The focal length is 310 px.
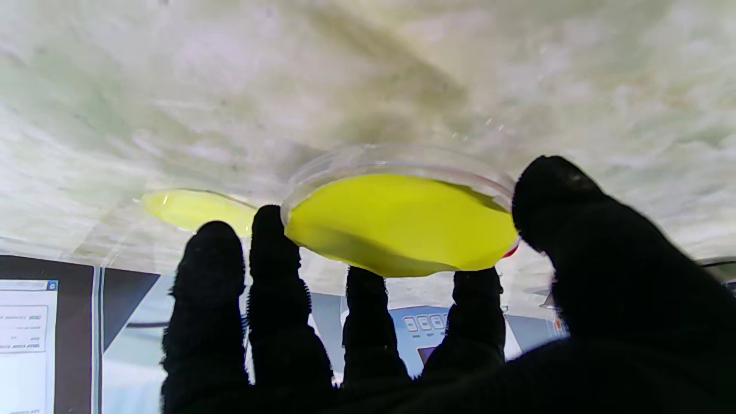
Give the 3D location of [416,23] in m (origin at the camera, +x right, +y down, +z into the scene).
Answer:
(0.015, -0.054, 0.092)

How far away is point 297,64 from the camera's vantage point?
0.349 feet

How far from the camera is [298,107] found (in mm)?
125

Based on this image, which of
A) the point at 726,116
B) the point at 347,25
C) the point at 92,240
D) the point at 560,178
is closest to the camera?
the point at 560,178

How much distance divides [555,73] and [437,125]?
4.4 cm

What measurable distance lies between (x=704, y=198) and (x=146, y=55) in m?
0.293

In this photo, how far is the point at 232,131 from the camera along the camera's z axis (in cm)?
14.0

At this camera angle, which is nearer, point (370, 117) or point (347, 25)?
point (347, 25)

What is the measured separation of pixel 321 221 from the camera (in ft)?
0.349

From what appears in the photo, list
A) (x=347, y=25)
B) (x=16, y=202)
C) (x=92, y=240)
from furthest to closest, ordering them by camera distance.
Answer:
1. (x=92, y=240)
2. (x=16, y=202)
3. (x=347, y=25)

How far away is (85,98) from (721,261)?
495 millimetres

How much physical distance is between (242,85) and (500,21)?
8.8 centimetres

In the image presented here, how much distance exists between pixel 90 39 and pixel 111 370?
1.582 feet

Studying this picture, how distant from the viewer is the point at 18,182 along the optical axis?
188 millimetres

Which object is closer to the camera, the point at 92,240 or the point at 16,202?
the point at 16,202

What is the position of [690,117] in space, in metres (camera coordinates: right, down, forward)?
(0.130, -0.037, 0.124)

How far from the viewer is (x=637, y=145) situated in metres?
0.141

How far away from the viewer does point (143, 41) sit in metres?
0.099

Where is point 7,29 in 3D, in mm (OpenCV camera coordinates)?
(-113, -56, 96)

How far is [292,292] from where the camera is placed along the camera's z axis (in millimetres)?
114

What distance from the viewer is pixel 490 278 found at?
126 mm

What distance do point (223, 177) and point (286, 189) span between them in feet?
0.115

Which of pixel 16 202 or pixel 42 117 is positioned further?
pixel 16 202
